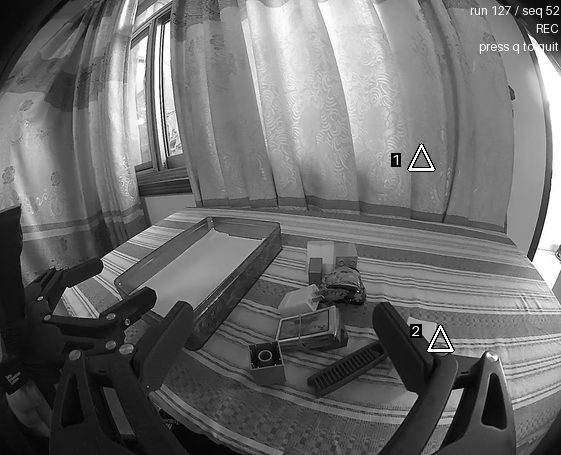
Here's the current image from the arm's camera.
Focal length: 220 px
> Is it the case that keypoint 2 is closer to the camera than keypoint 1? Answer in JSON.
{"estimate": true}
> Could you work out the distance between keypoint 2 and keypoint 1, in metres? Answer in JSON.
{"estimate_m": 0.454}
